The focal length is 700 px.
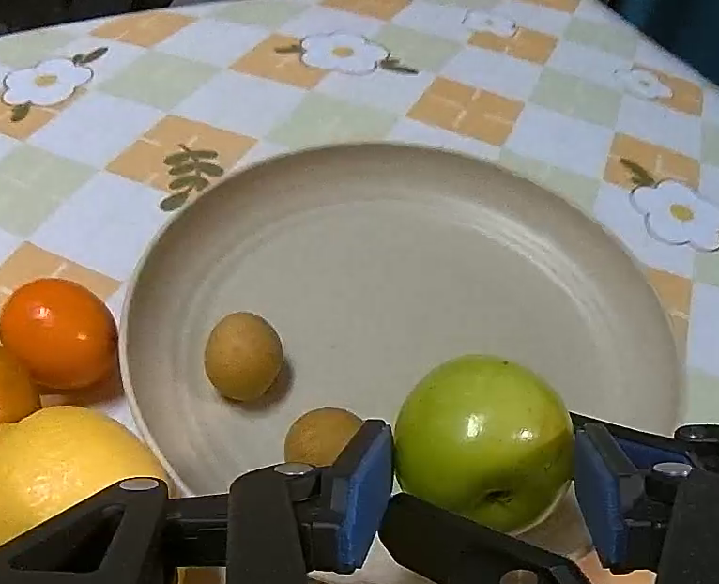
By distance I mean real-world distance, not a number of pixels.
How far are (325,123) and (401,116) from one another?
0.142 feet

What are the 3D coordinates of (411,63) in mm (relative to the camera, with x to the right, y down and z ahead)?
(30, -142, 421)

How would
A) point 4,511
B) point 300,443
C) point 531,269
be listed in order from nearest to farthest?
point 4,511 < point 300,443 < point 531,269

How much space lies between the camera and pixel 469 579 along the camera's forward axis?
0.127m

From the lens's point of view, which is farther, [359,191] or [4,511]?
[359,191]

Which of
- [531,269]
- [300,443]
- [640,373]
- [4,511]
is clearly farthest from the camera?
[531,269]

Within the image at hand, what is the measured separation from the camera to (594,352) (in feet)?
0.857

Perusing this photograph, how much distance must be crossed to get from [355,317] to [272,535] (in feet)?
0.595

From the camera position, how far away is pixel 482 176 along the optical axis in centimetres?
30.4

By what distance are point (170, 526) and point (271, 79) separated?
334mm

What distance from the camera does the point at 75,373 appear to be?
8.66 inches

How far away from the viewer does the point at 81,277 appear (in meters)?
0.276

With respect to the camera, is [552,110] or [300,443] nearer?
[300,443]

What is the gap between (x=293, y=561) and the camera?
81 millimetres

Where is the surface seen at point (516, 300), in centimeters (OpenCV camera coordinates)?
(6.3, 0.4, 27.9)

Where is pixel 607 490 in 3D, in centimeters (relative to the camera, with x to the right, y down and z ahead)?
(4.1, 3.4, 11.0)

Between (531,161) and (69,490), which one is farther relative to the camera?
(531,161)

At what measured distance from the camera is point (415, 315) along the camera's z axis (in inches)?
10.68

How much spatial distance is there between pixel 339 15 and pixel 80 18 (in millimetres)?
711

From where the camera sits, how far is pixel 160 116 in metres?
0.357

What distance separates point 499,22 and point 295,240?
293 mm

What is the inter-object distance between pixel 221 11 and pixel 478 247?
0.906ft

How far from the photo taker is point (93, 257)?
11.16 inches
